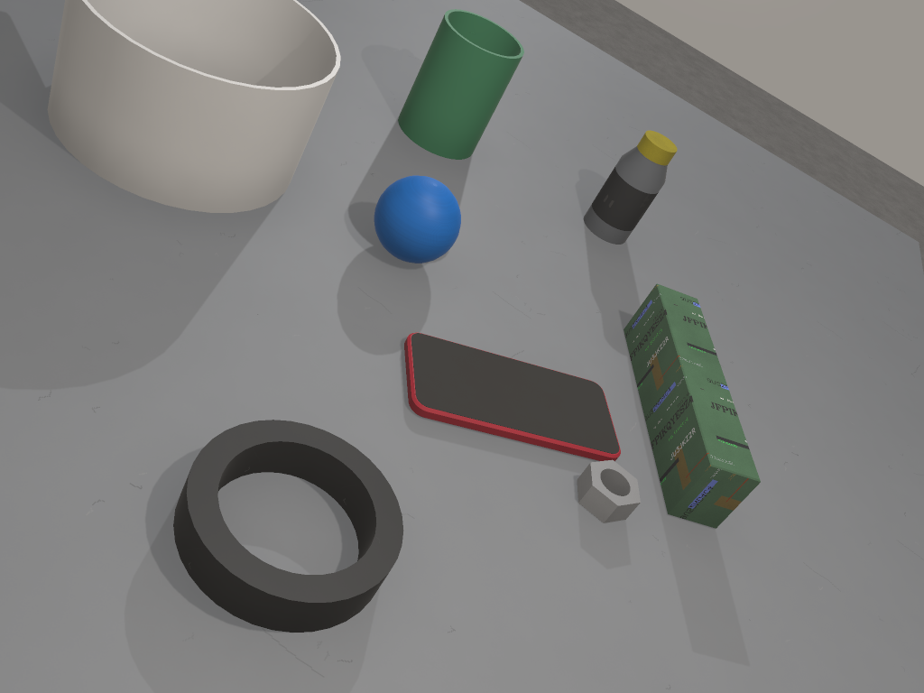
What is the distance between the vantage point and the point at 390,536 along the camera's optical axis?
457 mm

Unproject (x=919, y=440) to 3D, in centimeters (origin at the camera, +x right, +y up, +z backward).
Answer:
(38.3, -7.9, -81.0)

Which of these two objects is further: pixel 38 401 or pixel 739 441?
pixel 739 441

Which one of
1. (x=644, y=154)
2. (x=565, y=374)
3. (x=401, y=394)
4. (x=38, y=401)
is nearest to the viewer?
(x=38, y=401)

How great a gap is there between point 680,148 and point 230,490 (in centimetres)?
75.4

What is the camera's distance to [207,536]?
0.41 metres

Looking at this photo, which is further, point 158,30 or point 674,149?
point 674,149

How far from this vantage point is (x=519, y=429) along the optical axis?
0.58 meters

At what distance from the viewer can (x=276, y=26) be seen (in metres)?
0.69

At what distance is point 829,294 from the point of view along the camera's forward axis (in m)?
0.95

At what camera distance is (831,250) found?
104.0cm

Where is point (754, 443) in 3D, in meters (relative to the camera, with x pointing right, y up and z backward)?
(0.211, -0.070, -0.698)

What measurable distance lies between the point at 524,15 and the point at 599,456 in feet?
2.41

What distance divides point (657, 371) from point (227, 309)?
291mm

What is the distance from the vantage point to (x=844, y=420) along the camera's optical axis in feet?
2.56

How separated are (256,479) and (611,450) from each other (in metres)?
0.23

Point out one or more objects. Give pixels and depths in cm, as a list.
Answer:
- bottle (630, 189): 79.7 cm
- phone (508, 398): 59.9 cm

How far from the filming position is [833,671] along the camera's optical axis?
558 mm
